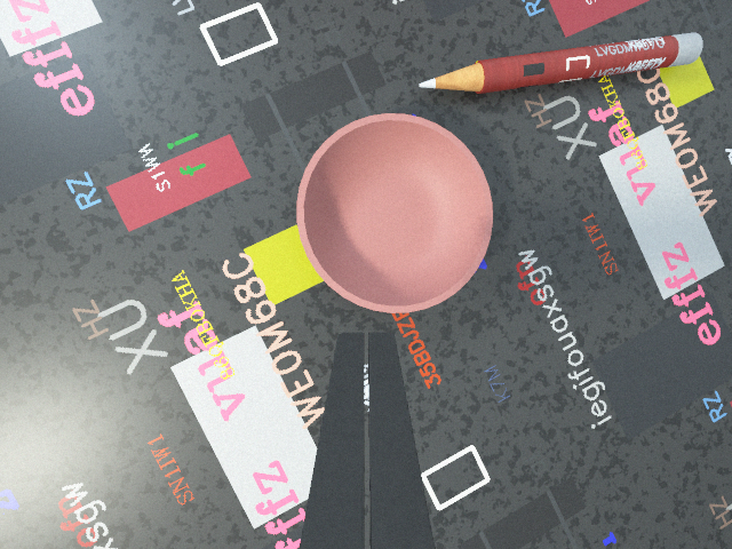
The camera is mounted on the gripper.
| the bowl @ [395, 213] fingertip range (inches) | 4.2 |
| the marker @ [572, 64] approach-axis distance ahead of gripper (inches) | 5.7 |
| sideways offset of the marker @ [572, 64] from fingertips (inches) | right 3.9 |
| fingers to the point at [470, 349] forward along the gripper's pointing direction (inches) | 3.0 |
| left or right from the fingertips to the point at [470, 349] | right |
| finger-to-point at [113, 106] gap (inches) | 6.5 |
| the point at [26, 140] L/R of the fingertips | left |
